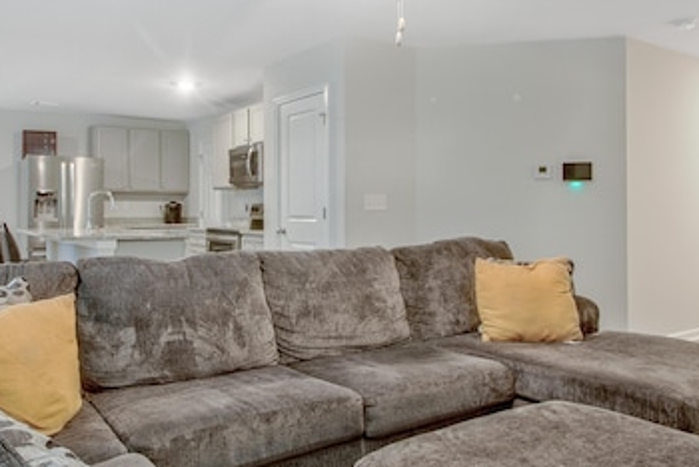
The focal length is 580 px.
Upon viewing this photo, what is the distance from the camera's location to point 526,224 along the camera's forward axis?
480 cm

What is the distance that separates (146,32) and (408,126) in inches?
85.6

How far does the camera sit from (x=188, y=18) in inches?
152

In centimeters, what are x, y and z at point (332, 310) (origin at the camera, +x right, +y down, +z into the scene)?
(-9, 35, 267)

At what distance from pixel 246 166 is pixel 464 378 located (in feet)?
14.3

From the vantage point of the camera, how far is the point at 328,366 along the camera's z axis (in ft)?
8.06

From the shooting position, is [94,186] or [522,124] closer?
[522,124]

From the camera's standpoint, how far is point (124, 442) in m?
1.67

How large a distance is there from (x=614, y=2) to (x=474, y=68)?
1184 mm

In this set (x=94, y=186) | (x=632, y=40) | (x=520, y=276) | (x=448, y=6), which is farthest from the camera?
(x=94, y=186)

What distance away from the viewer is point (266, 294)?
101 inches

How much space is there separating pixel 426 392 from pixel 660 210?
3.44m

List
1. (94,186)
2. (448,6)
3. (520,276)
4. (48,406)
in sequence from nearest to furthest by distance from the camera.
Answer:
(48,406) → (520,276) → (448,6) → (94,186)

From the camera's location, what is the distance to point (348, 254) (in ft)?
9.45

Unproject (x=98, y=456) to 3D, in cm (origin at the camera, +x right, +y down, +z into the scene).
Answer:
(-68, 60, 153)

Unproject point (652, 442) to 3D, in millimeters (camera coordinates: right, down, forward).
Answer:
(782, 544, 1620)

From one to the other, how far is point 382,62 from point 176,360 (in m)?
3.23

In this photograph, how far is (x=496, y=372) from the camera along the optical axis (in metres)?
2.49

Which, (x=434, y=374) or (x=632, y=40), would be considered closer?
(x=434, y=374)

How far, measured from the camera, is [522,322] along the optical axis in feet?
9.40

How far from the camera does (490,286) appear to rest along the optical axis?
9.69 feet

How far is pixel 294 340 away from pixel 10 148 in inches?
246

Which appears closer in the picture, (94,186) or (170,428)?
(170,428)
